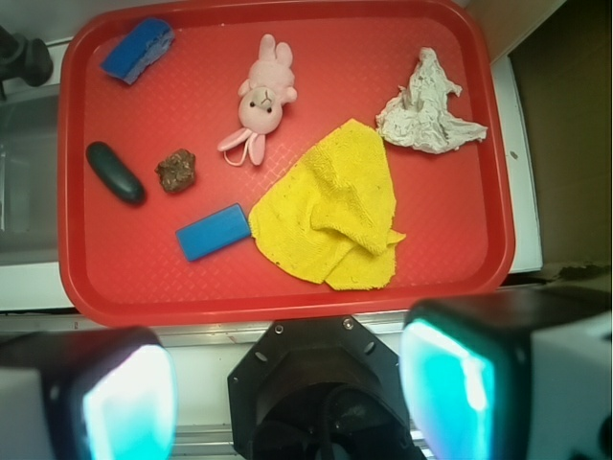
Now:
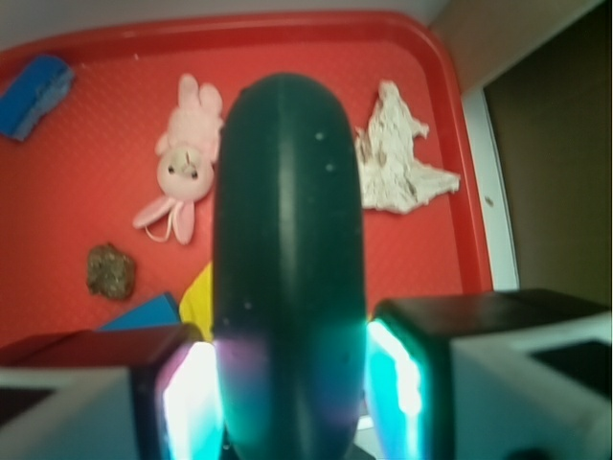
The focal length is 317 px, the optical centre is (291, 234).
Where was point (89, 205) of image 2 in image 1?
[181, 135]
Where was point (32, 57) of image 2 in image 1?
[141, 19]
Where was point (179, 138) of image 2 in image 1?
[258, 82]
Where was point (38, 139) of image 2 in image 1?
[143, 83]
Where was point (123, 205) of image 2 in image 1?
[207, 137]
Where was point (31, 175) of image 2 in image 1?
[135, 110]
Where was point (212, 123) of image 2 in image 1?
[284, 72]
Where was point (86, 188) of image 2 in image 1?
[179, 122]
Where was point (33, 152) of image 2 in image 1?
[138, 93]
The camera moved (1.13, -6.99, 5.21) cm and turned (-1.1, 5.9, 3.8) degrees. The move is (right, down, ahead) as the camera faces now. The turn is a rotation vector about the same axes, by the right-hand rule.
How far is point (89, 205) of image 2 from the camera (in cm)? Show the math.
Match in image 1: (181, 135)
Lens distortion: too large to triangulate
Depth ~ 23.2 cm
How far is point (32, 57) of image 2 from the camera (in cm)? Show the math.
Match in image 1: (141, 19)
Lens distortion: too large to triangulate
Depth ~ 22.2 cm
